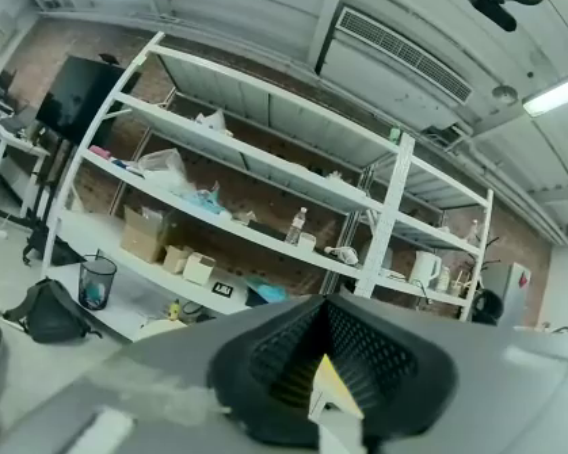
Nearer to camera: the spot at (185, 180), or the spot at (233, 160)? Reply in plain English. Answer: Pretty sure it's the spot at (185, 180).
I need to know: is the spot at (407, 117) over 3 m from the camera? Answer: nope
i need the depth for the spot at (503, 194)
Reply in plain English. Answer: The spot at (503, 194) sits about 1.75 m away.
What depth does the camera see the spot at (244, 30) at? Reply in plain English. Answer: Somewhere near 1.59 m.
What is the depth value of the spot at (503, 252)? Reply in plain English. Answer: The depth is 1.96 m.
Estimate the real-world distance between the spot at (233, 160) and the spot at (157, 65). Reply in plain English. Answer: Straight line: 1.43 m.
